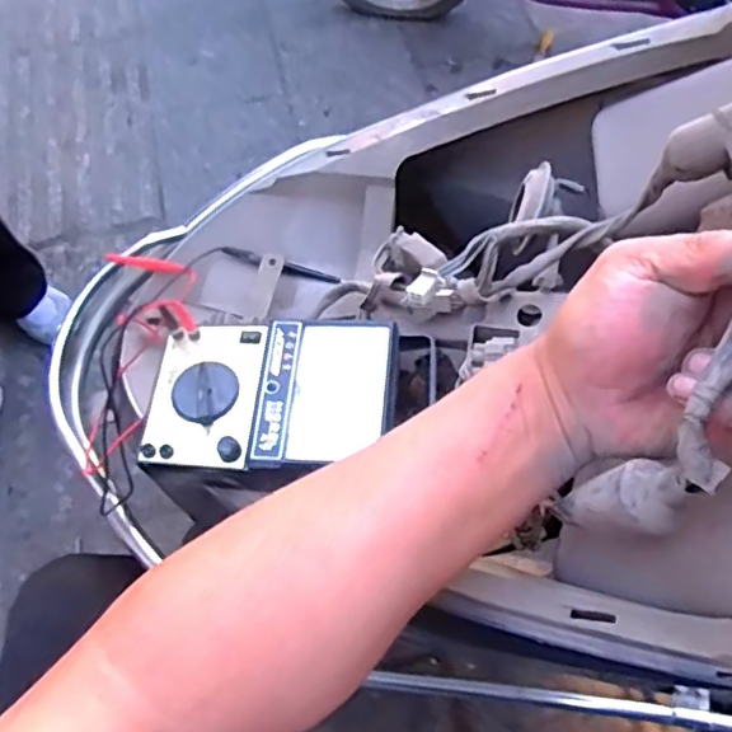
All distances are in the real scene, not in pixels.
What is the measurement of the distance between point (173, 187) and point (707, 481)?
57.01 inches

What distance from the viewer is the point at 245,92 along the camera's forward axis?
165.8 centimetres

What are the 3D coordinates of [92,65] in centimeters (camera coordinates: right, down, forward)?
(-64.3, -70.5, 171.6)

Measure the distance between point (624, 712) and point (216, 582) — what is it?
0.597 meters

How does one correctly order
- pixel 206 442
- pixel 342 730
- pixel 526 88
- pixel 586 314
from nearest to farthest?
pixel 586 314 < pixel 206 442 < pixel 526 88 < pixel 342 730

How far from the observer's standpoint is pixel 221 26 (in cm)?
180.6

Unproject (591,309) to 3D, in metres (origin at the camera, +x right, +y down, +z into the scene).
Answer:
(0.101, -0.025, 0.326)

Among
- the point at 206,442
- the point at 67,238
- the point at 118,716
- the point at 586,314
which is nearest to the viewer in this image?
the point at 118,716

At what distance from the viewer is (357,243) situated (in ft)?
2.055

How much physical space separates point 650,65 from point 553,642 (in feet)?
1.338

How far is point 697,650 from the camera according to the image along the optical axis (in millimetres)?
348

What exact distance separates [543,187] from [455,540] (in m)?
0.293

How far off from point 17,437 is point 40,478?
0.082 m

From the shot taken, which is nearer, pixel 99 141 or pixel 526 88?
pixel 526 88

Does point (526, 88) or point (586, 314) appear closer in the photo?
point (586, 314)

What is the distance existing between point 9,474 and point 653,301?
45.46 inches

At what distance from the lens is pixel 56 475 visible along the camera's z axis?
3.975 feet

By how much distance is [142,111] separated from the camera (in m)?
1.645

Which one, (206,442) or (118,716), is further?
(206,442)

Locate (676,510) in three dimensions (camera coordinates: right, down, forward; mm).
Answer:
(136, 63, 320)

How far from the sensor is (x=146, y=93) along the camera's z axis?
1671mm

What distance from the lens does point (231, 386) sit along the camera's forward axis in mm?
493

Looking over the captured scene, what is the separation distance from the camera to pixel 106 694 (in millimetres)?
299
